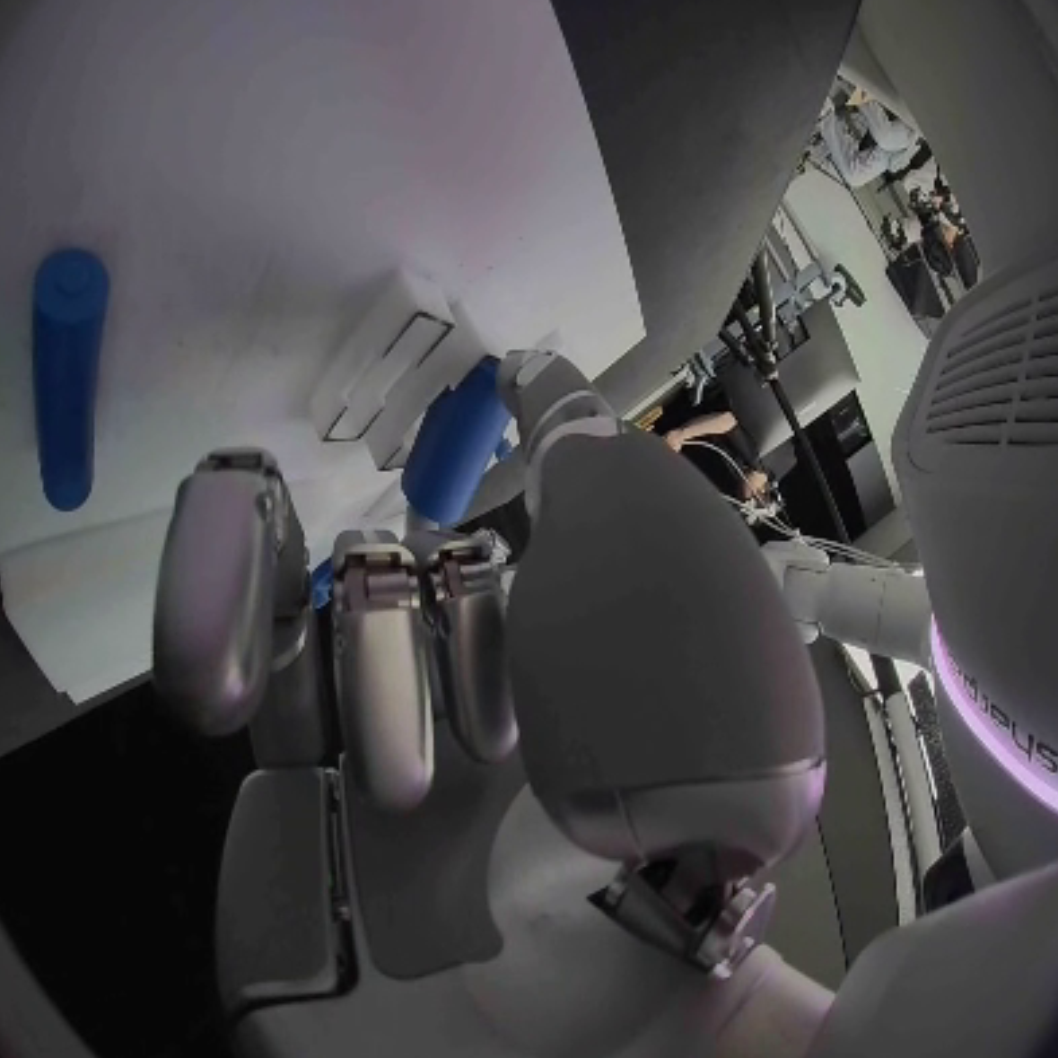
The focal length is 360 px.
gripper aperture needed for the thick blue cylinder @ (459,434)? The thick blue cylinder @ (459,434) is roughly 29 millimetres across.
